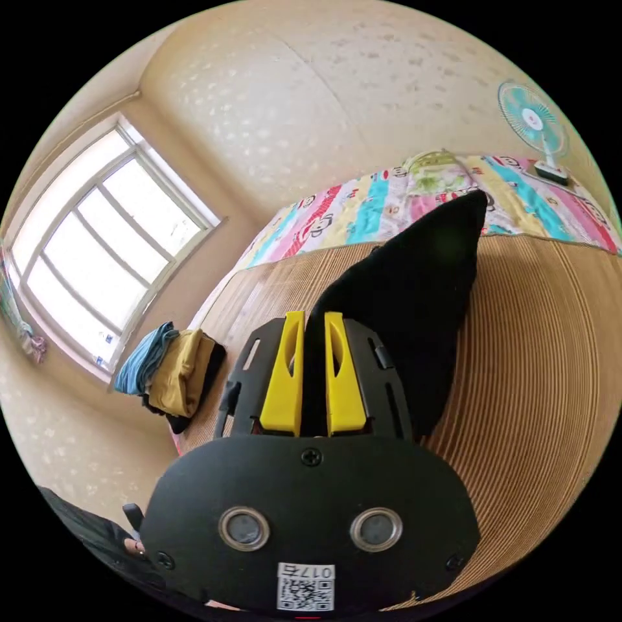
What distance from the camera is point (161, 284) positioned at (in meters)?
1.365

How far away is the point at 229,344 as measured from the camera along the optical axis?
25.87 inches

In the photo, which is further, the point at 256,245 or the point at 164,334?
the point at 256,245

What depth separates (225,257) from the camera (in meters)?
1.751

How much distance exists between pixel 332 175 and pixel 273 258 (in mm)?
886

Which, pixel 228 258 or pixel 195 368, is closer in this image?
pixel 195 368

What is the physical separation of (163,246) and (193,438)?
1.878m

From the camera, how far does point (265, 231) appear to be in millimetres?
1408

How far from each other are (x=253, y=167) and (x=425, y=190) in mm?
1527

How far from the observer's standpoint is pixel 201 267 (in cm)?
160.0

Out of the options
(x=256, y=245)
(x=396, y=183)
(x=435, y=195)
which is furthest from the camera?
(x=256, y=245)

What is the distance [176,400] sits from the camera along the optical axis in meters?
0.463

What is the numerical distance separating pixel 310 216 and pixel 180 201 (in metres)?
1.595

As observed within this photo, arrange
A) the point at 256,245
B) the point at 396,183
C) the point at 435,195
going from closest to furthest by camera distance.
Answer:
the point at 435,195
the point at 396,183
the point at 256,245

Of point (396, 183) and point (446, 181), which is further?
point (396, 183)

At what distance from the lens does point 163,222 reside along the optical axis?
54.17 inches

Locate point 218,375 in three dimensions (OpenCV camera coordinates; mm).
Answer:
(-320, 206, 567)

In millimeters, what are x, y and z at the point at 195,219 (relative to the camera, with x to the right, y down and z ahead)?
(-1267, -1086, 1597)

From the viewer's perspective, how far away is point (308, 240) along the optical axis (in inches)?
32.53

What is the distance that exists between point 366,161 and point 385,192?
0.488 m

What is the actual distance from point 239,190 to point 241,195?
6.1 centimetres

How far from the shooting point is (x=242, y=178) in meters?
1.433

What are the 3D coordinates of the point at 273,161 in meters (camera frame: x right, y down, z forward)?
(-0.307, -1.332, 1.186)
